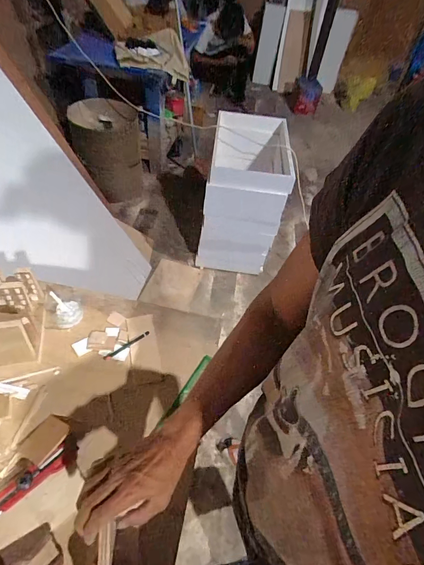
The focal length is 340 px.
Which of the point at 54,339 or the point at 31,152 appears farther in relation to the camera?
the point at 31,152

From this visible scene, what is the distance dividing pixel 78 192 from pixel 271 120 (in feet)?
3.55

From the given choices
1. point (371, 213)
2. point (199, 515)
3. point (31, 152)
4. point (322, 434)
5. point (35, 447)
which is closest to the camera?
point (371, 213)

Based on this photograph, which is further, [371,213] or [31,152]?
[31,152]

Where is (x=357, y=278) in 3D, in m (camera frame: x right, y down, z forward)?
(0.107, -0.003, 0.254)

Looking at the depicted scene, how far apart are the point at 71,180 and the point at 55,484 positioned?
1.53m

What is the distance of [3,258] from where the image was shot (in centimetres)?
122.6

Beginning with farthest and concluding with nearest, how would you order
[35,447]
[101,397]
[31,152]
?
1. [31,152]
2. [101,397]
3. [35,447]

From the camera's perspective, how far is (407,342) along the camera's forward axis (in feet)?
0.70

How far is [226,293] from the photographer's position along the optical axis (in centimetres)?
186.7

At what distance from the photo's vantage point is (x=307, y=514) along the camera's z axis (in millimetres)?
294

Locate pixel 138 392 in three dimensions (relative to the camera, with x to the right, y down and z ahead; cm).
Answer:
(-14.1, 21.0, 65.8)

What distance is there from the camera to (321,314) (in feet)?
0.94

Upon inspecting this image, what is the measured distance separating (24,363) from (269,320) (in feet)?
1.65

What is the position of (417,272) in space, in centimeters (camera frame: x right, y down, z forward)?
(12.6, -0.6, 21.1)

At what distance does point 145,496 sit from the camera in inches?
16.80

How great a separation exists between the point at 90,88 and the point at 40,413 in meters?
2.55

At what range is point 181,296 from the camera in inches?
73.33

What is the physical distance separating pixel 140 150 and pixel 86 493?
8.337ft

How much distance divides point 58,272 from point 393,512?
1.49 m

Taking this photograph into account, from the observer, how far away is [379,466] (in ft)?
0.72

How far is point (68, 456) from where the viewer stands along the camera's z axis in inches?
22.08
